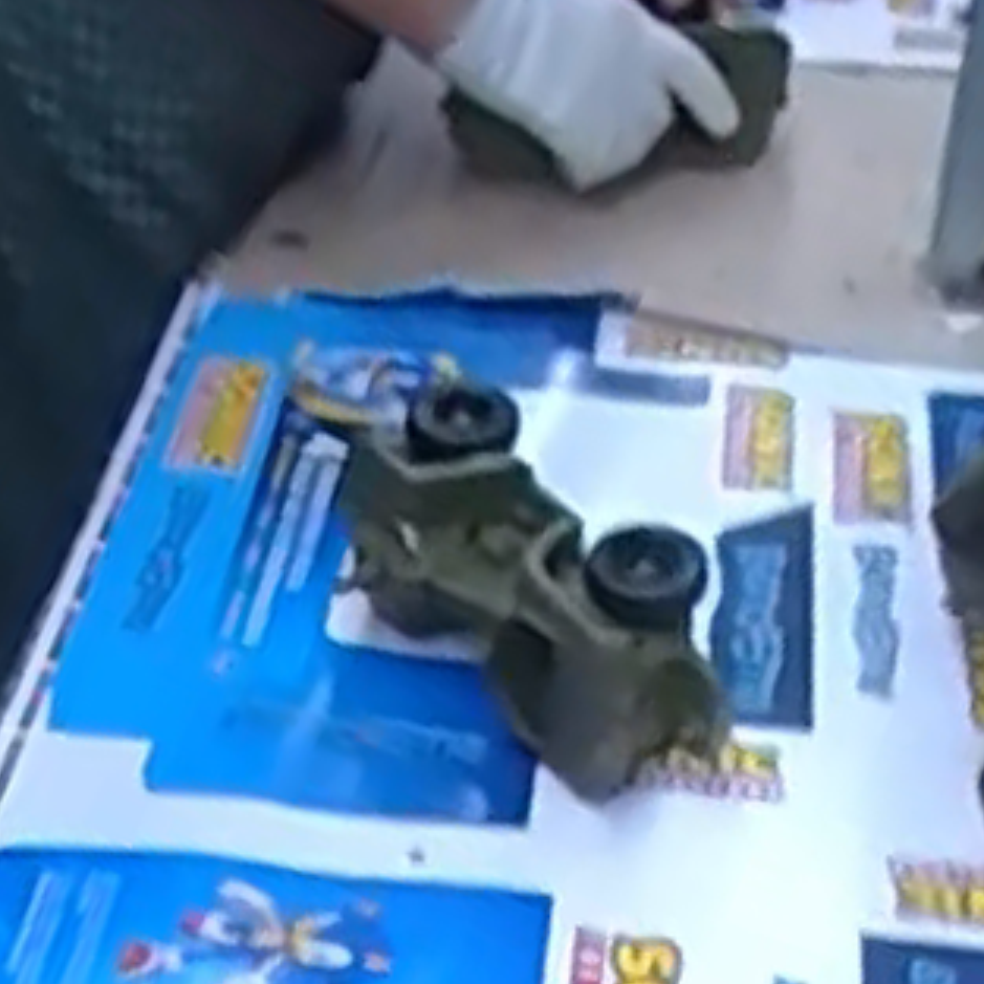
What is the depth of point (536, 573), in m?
0.76
